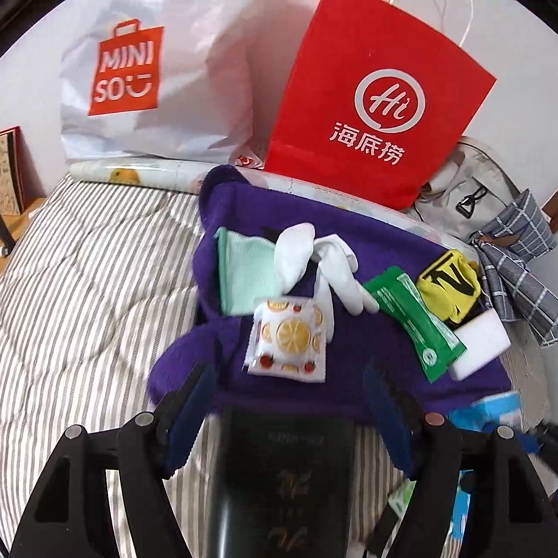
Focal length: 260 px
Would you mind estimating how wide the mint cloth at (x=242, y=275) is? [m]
About 0.045m, judging by the image.

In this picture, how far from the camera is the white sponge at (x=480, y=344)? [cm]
Somewhere near 22.3cm.

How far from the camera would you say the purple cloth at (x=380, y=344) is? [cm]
Roughly 23.9cm.

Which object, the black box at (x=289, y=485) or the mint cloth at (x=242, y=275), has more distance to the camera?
The mint cloth, it's more distant.

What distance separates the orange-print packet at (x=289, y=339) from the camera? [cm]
Close to 19.8cm.

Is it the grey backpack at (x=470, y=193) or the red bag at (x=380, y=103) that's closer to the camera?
Going with the red bag.

